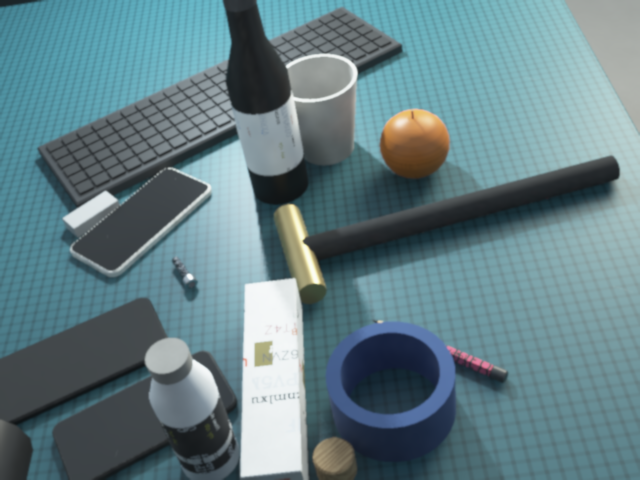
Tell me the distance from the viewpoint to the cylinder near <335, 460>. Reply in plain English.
61.2 cm, roughly.

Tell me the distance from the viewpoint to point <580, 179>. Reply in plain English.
79.3 cm, roughly.

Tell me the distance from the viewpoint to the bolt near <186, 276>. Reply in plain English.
78.2 cm, roughly.

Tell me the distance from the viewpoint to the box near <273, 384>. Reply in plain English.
64.6 cm, roughly.

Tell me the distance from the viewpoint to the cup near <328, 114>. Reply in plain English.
83.2 cm, roughly.

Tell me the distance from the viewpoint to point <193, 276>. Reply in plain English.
78.3 cm, roughly.

